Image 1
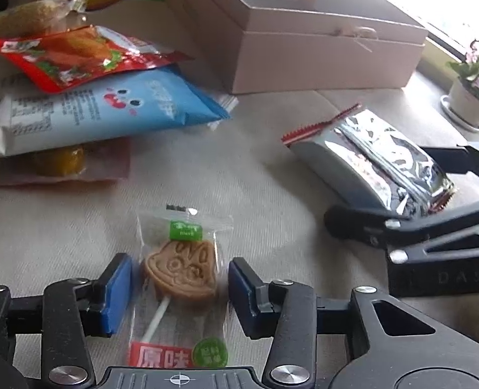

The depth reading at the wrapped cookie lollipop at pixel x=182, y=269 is 14.9 centimetres.
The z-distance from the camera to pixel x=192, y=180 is 21.0 centimetres.
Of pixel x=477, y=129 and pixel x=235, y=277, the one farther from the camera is pixel x=477, y=129.
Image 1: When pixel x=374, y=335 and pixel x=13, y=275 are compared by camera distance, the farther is pixel x=13, y=275.
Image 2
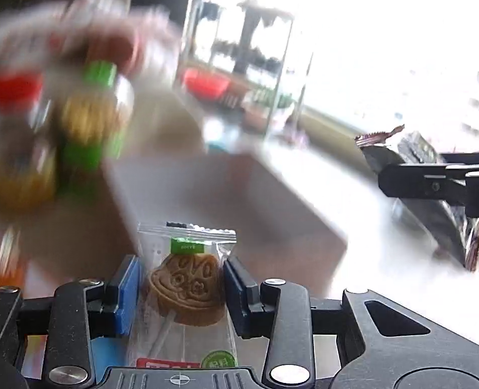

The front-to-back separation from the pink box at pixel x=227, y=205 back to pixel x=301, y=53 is 178.5 centimetres.
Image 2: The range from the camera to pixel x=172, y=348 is 12.6 centimetres.
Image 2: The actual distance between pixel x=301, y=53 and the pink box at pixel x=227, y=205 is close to 204.3 centimetres.
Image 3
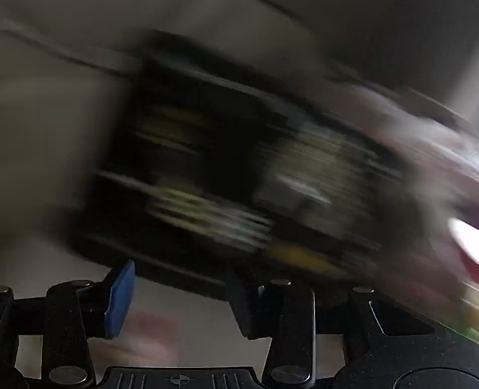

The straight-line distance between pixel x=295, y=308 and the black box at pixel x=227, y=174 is 17.5 centimetres.
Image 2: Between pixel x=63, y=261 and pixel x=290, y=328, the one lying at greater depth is pixel x=63, y=261.
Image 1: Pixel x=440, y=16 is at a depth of 190.9 centimetres.
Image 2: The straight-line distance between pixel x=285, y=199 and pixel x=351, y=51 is 223.5 centimetres.
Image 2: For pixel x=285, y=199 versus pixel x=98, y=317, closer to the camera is pixel x=98, y=317.
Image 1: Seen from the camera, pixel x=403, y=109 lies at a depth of 31.9 centimetres.
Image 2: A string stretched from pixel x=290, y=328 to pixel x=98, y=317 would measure 5.3 centimetres.
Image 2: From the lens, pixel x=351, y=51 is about 232.8 centimetres away.
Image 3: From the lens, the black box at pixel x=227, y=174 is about 26.1 centimetres away.
